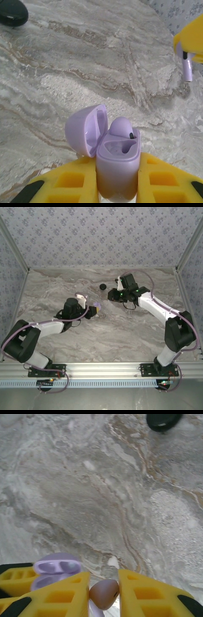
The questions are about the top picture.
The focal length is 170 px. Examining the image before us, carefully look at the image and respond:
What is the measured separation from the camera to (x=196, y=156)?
1.052 ft

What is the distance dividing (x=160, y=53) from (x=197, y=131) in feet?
0.766

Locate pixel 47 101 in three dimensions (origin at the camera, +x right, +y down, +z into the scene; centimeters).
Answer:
(-6.8, 0.0, 21.6)

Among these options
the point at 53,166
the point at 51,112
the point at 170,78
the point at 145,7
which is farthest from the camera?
the point at 145,7

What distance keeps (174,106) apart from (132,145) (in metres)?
0.324

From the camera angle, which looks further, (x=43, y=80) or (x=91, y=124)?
(x=43, y=80)

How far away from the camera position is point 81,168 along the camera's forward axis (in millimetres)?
71

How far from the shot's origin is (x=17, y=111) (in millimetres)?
192

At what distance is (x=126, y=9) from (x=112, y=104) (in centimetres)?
35.3

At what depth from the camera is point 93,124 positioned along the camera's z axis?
8.5 centimetres

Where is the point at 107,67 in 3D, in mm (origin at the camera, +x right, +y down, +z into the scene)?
(11, -62, 309)

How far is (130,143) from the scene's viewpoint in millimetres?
84

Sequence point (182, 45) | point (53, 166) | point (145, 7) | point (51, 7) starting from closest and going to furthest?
point (182, 45) → point (53, 166) → point (51, 7) → point (145, 7)

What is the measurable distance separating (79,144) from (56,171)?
0.046ft

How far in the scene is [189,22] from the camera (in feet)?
2.007

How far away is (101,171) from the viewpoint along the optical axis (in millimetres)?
70

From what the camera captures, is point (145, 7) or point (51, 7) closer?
point (51, 7)

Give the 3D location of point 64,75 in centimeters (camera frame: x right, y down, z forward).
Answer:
(-5.4, -3.8, 24.9)

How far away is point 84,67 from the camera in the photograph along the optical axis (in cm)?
27.9

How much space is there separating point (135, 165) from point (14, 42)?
23.7 cm

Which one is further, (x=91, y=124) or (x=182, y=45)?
(x=182, y=45)

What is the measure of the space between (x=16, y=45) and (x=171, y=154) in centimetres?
29.9

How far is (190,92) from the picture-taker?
44.4 cm
